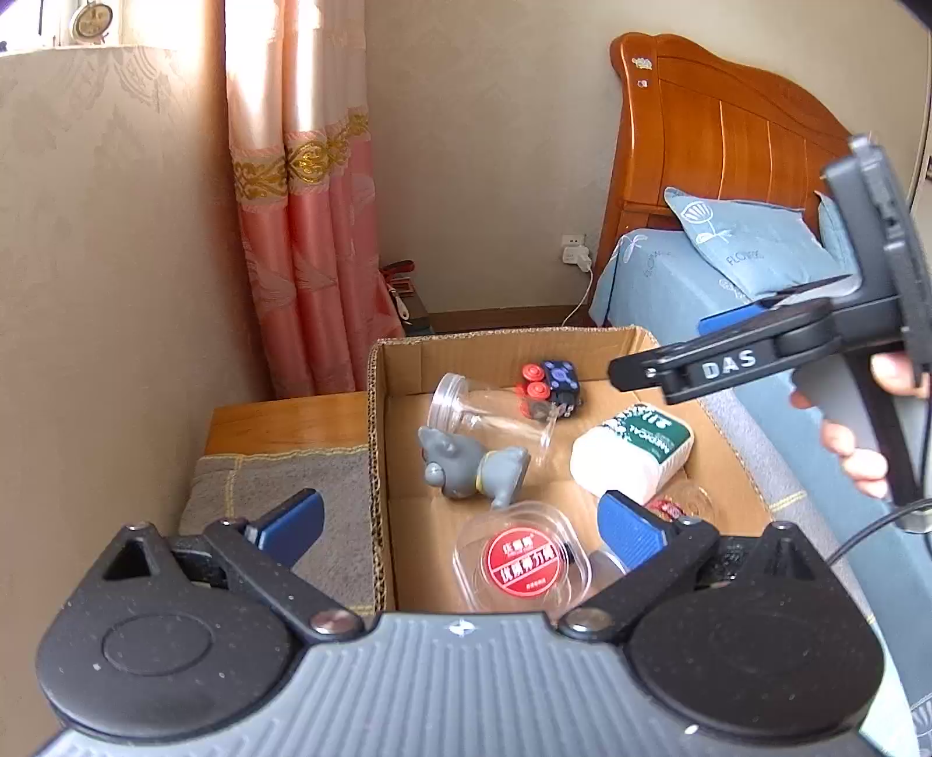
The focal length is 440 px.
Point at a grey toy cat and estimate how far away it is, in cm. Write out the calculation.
Location: (461, 466)
Edge pixels: (425, 459), (522, 480)
Apparent size = √((522 - 425)² + (480 - 459)²) = 99 px
Physical size ≈ 6.5 cm
Distance = focal length × physical size / apparent size = 440 × 6.5 / 99 = 28.9 cm
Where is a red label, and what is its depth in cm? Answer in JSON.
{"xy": [522, 558], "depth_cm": 23.3}
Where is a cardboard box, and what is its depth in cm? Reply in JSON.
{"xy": [415, 524], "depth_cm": 28.9}
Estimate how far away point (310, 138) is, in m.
0.41
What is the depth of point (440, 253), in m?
1.28
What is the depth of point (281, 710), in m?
0.04
